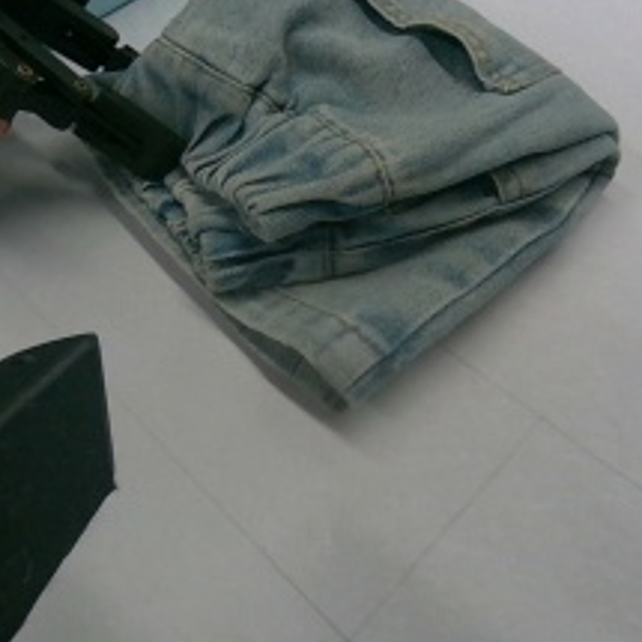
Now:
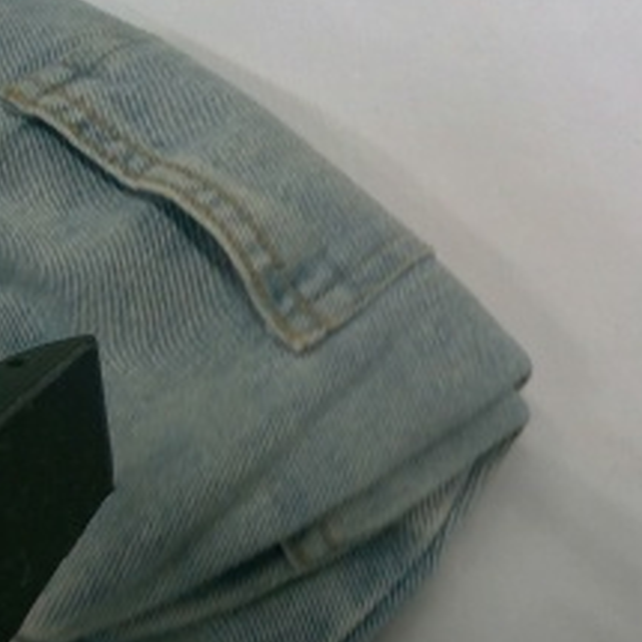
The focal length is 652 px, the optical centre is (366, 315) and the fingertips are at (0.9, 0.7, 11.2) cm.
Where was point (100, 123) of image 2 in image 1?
out of view
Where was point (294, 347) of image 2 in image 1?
[503, 90]
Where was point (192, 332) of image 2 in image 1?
[435, 97]
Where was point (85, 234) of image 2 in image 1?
[376, 47]
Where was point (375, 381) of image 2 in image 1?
[547, 107]
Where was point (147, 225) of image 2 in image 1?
[410, 46]
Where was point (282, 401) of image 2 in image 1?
[498, 113]
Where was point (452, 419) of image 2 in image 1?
[586, 128]
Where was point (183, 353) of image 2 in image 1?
[430, 106]
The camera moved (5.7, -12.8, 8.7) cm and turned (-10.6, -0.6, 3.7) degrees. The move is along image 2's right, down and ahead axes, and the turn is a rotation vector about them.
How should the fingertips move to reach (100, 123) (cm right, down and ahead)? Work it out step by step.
Same point in image 1: out of view, so can't triangulate
Estimated depth ≈ 14.2 cm
Right of the camera = (x - centre x) · depth / focal length = (100 - 366) · 14.2 / 652 = -5.8 cm
Down from the camera = (y - centre y) · depth / focal length = (123 - 315) · 14.2 / 652 = -4.2 cm
From the fingertips = (right, down, depth) - fingertips = (-5.8, -4.2, 14.2) - (0.9, 0.7, 11.2) = (-6.7, -4.9, 3.0) cm
If I closed now, would that point be between the fingertips? no
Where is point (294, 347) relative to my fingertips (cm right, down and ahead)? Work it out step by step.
Same point in image 1: (503, 90)
Lens distortion: small
With the camera's turn undone = (503, 90) rotated by (10.6, 0.6, -3.7) degrees = (502, -66)
Shift in y = -66 - 347 = -413 px
Pixels from centre = -66 - 315 = -381 px
Depth = (focal length · move down - pixels from centre · move ahead) / shift = (652 · (-12.8) - (-381) · 8.7) / (-413) = (-8345.6 - (-3314.7)) / (-413) = -5030.9 / (-413) = 12.2 cm
Right of the camera = (x - centre x) · depth / focal length = (294 - 366) · 12.2 / 652 = -1.3 cm
Down from the camera = (y - centre y) · depth / focal length = (347 - 315) · 12.2 / 652 = 0.6 cm
From the fingertips = (right, down, depth) - fingertips = (-1.3, 0.6, 12.2) - (0.9, 0.7, 11.2) = (-2.2, -0.1, 1.0) cm
If I closed now, would that point be between the fingertips? maybe
